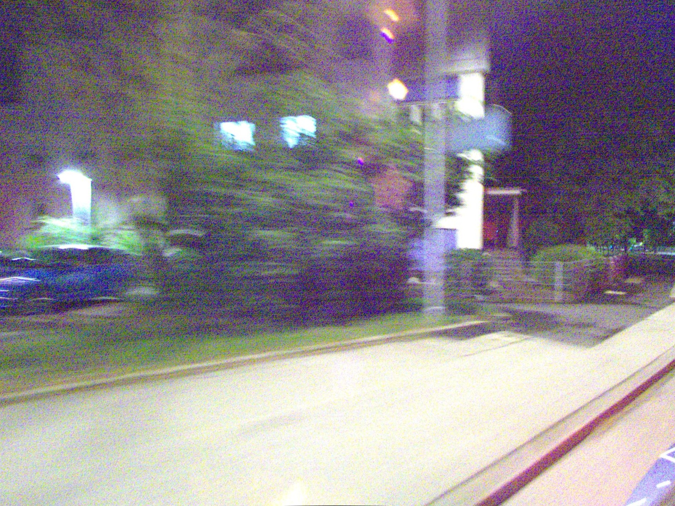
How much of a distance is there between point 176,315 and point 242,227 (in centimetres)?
177

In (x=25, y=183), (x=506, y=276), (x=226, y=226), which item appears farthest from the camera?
(x=25, y=183)

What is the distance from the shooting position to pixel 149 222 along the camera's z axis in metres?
6.23

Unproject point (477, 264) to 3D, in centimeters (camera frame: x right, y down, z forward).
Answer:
(429, 33, 1280)

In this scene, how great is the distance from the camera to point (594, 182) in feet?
67.6

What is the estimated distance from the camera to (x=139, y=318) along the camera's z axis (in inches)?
274

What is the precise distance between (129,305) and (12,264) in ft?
15.6

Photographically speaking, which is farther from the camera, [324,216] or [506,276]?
[506,276]

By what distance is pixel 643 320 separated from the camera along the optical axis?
26.9 feet

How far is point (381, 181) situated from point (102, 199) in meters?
16.9

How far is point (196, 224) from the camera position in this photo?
618cm

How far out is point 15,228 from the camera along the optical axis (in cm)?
2157

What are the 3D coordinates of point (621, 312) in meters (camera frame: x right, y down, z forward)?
(6.20, 1.25, 9.16)

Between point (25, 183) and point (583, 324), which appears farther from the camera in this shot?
point (25, 183)

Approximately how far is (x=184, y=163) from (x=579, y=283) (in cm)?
1224

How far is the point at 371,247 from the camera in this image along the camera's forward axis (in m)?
7.57

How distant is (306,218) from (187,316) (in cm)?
257

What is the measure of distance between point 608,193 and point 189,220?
21.0m

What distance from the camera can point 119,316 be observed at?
23.6ft

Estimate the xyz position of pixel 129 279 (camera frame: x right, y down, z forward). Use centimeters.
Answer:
(-376, 46, 756)

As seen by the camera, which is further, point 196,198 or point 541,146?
point 541,146

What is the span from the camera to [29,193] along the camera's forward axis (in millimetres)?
21190

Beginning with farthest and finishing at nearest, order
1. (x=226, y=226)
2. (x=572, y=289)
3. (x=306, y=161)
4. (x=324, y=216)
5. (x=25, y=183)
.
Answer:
(x=25, y=183)
(x=572, y=289)
(x=306, y=161)
(x=324, y=216)
(x=226, y=226)
